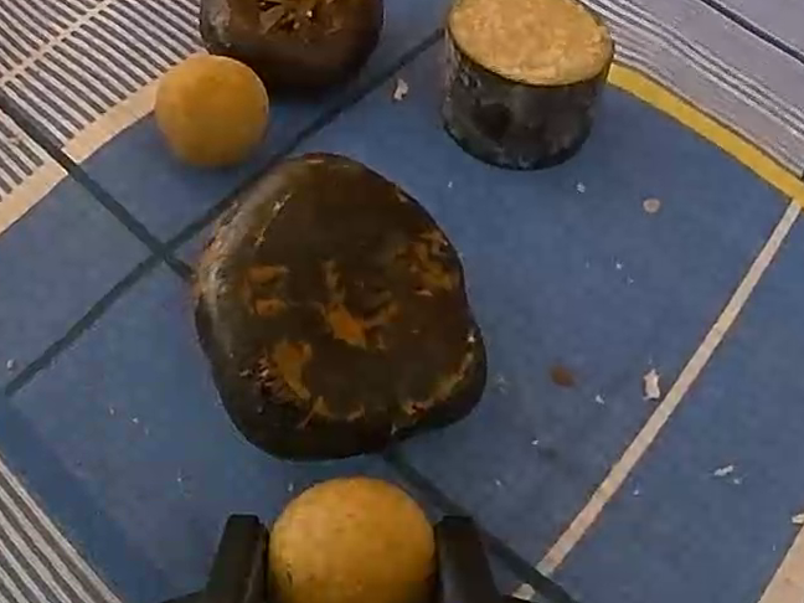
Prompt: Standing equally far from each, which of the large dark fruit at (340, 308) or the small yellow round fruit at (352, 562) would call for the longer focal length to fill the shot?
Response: the small yellow round fruit

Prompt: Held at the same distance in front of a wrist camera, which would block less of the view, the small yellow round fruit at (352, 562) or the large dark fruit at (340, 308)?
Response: the small yellow round fruit

